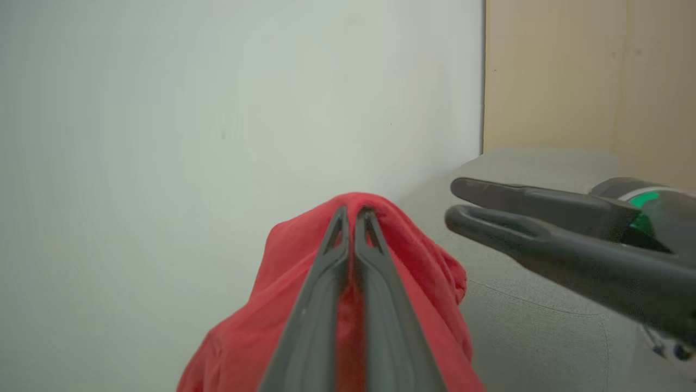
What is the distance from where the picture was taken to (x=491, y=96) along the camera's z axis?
121.9cm

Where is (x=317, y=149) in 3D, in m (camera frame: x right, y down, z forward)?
(-0.079, -0.150, 0.660)

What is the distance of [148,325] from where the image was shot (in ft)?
1.445

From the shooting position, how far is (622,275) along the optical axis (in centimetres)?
8.8

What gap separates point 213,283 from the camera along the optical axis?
0.515m

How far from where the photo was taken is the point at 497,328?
0.403 metres

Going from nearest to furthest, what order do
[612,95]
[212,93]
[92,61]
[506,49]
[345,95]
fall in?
[92,61] → [212,93] → [345,95] → [612,95] → [506,49]

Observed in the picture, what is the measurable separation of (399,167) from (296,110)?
1.485 ft

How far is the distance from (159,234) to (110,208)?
0.079 metres

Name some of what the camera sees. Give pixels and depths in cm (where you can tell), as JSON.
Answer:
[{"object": "clothing", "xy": [418, 262]}, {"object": "beige panel", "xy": [586, 70], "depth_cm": 97.8}]

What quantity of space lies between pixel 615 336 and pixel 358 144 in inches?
25.72

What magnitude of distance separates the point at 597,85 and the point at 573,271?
1.340 m

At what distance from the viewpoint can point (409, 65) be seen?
88.3 cm

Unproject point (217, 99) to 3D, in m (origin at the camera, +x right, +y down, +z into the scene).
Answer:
(-0.242, -0.203, 0.478)

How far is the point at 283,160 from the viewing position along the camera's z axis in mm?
595

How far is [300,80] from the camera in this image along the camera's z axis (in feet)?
1.959

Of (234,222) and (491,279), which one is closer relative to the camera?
(491,279)
